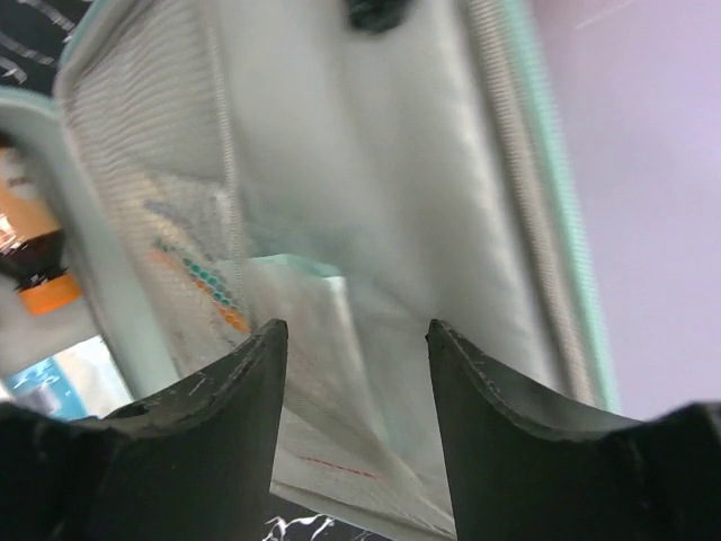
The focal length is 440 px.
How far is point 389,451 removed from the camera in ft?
0.55

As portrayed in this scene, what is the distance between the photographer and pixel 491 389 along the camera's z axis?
88 mm

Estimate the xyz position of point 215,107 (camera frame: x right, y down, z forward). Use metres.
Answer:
(-0.049, -0.055, 0.143)

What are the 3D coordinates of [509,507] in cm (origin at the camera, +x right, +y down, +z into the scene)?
(2.3, 3.8, 7.1)

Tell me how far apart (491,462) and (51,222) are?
0.28 m

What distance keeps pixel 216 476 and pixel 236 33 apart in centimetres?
11.7

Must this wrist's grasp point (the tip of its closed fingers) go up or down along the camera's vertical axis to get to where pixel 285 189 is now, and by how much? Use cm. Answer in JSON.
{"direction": "up", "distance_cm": 4.7}

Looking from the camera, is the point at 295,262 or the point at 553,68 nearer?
the point at 295,262

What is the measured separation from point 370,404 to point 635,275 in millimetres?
371

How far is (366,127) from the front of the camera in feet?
0.38

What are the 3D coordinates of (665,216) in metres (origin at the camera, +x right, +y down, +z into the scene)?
(0.282, -0.055, 0.410)

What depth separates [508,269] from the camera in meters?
0.11

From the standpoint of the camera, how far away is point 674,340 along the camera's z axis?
1.301 feet

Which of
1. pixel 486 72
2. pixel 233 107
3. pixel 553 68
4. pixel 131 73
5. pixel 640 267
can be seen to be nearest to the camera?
pixel 486 72

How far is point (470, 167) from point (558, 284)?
0.04 metres

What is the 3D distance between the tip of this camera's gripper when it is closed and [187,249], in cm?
9.3

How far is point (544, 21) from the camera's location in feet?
1.65

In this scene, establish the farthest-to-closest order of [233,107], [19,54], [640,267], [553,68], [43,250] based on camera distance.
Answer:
[553,68] → [640,267] → [19,54] → [43,250] → [233,107]

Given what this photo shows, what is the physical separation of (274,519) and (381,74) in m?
0.42

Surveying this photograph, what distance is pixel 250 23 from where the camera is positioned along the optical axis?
123 millimetres

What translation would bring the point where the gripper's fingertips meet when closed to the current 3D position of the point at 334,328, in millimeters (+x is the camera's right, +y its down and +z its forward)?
(-9, -1, 3)

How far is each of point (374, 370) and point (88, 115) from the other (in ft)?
0.56

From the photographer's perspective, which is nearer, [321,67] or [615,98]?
[321,67]

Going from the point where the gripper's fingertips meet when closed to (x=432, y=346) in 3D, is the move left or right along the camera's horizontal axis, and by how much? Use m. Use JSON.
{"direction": "right", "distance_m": 0.022}

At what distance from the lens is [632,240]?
1.398ft

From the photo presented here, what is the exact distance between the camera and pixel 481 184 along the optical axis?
10.5 centimetres

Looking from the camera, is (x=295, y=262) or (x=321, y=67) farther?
(x=295, y=262)
